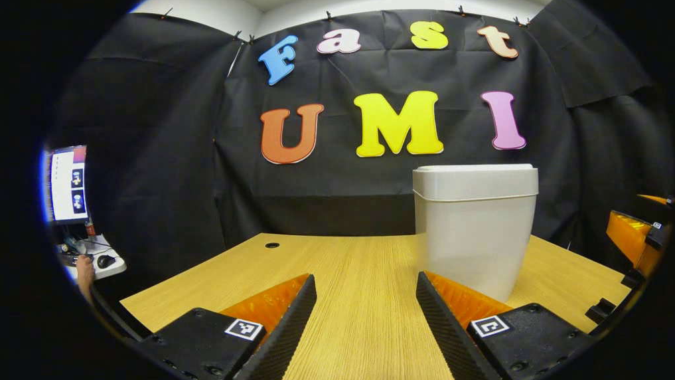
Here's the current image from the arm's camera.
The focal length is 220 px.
farther from viewpoint the spot at 480,158 vs the spot at 497,182	the spot at 480,158
farther from viewpoint the spot at 283,108 vs the spot at 467,113	the spot at 283,108
farther from viewpoint the spot at 311,175 vs the spot at 325,344	the spot at 311,175
the spot at 356,135 z-depth	78.2cm
3D distance between the spot at 325,344 and the spot at 311,175	65.3cm
dist the spot at 480,158 to the spot at 283,108	83.9cm
